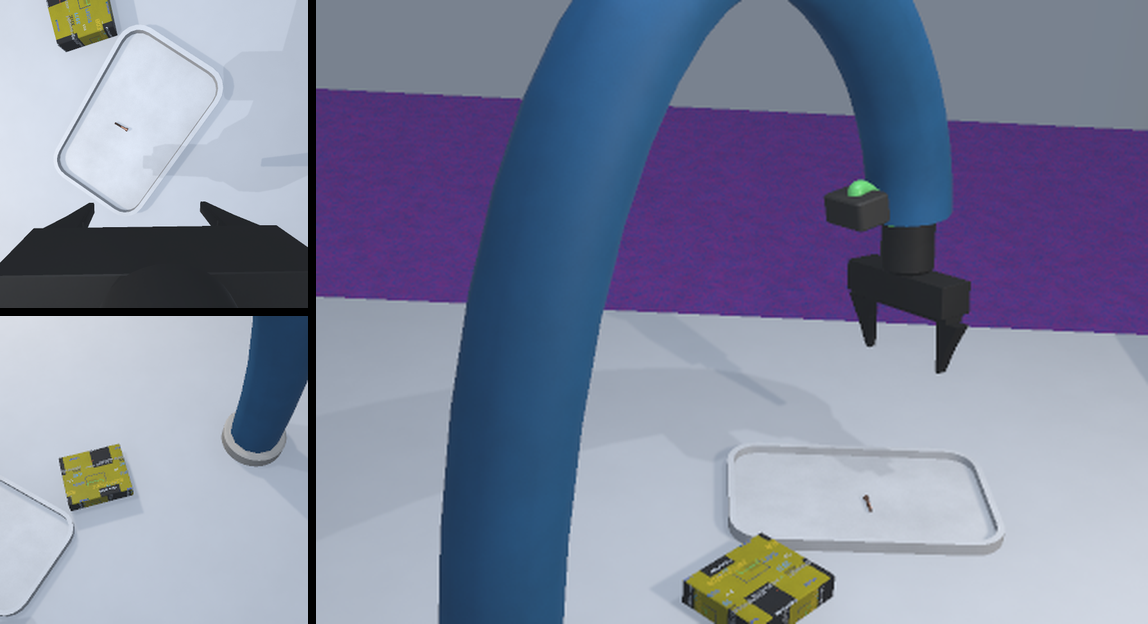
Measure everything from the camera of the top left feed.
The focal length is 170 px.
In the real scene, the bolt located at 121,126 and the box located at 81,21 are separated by 13.0 centimeters, point to point.
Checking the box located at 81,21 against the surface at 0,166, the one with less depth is the box located at 81,21.
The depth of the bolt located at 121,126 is 22.6 centimeters.
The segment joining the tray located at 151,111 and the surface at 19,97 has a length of 19.2 centimeters.
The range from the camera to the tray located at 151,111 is 22.6 centimeters.
